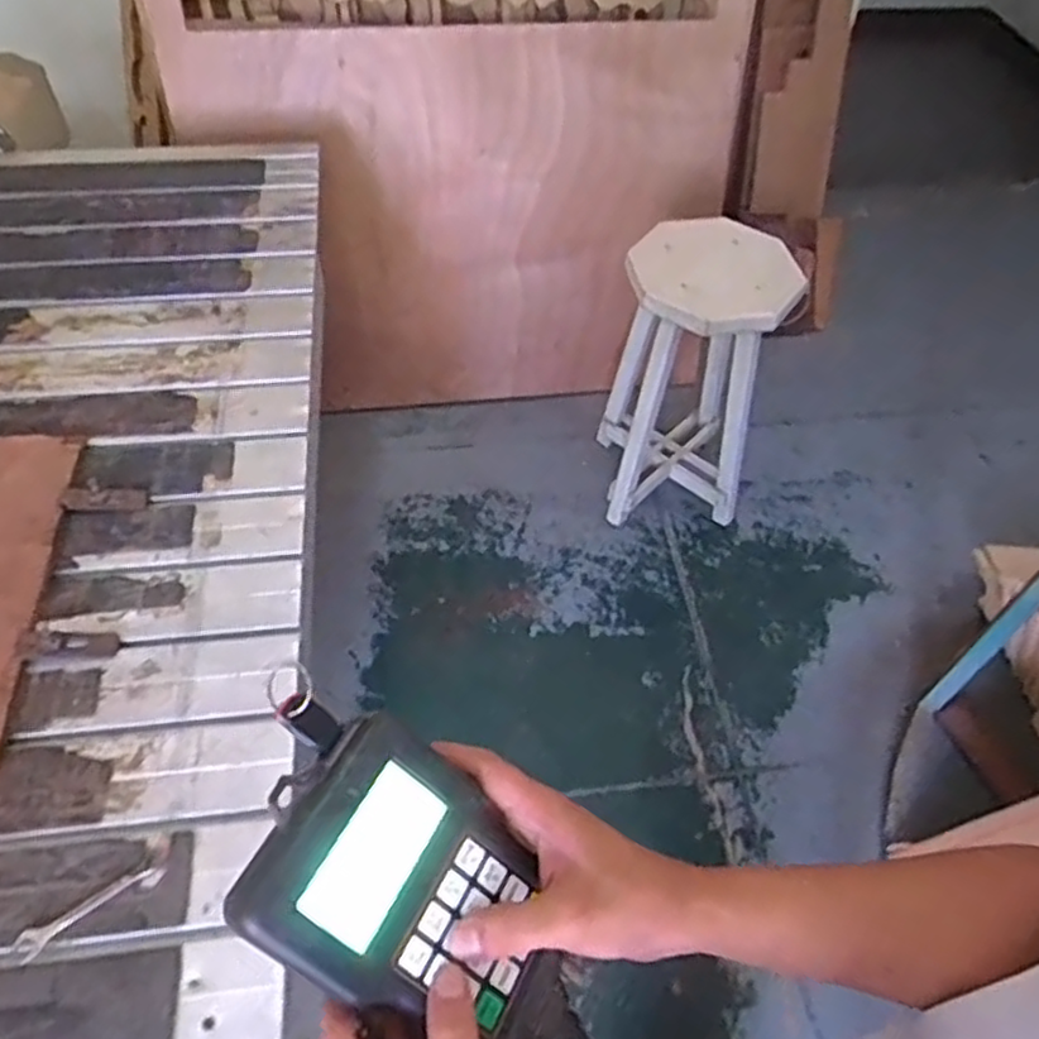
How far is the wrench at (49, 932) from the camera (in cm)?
72.6
